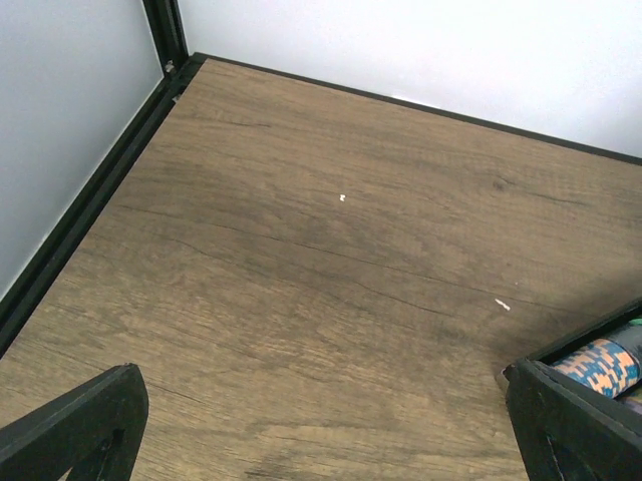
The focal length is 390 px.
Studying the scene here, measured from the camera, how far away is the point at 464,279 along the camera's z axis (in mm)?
369

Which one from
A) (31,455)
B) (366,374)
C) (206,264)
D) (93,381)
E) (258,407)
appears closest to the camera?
(31,455)

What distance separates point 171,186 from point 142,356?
0.17 metres

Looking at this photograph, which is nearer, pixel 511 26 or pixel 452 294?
pixel 452 294

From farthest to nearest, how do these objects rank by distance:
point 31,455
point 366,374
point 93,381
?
point 366,374 > point 93,381 > point 31,455

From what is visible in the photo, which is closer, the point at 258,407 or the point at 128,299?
the point at 258,407

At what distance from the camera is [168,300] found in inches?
12.94

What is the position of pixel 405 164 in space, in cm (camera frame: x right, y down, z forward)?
(9.0, -8.8, 43.6)

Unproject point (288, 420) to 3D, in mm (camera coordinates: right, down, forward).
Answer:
(-27, 131, 290)

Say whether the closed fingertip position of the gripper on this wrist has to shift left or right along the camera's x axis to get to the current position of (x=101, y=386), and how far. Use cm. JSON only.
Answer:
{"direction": "left", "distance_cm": 4.6}

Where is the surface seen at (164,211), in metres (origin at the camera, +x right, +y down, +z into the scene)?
(-0.154, -0.031, 0.374)

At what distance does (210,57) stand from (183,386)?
427mm

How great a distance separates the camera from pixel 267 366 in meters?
0.31

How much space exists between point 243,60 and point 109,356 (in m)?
0.41

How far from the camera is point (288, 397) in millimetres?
299

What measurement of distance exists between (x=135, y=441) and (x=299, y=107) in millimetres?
431

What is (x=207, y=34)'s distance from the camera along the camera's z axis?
504 mm

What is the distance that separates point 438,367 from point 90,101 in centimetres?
43.9

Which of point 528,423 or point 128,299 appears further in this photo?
point 128,299

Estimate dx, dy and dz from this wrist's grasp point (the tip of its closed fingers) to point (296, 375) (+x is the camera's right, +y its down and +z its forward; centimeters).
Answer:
(-2.3, 6.8, 21.3)

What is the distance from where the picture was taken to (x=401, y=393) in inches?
12.15

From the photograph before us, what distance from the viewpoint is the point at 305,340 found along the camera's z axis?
0.32 m

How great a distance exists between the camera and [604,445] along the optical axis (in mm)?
64

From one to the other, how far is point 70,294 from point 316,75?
0.38m

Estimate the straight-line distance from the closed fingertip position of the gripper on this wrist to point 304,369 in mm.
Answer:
226

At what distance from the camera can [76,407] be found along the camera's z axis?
70 millimetres

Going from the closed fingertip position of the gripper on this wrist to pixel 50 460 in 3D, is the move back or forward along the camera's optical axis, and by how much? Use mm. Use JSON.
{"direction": "back", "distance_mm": 31}
